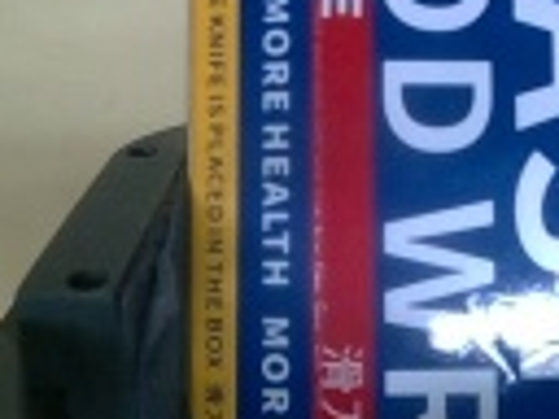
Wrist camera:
Where along the depth axis is point (290, 128), counting from the camera?

3.4 inches

Depth estimate for point (399, 394), please.

3.4 inches

From the viewpoint of this shot, is point (58, 320) under 4 inches away?

Yes

depth of point (539, 351)

3.3 inches

Estimate depth: point (251, 255).

3.4 inches

i need the depth for point (360, 54)

3.3 inches

In this picture, how far from the camera is point (238, 285)?

3.4 inches

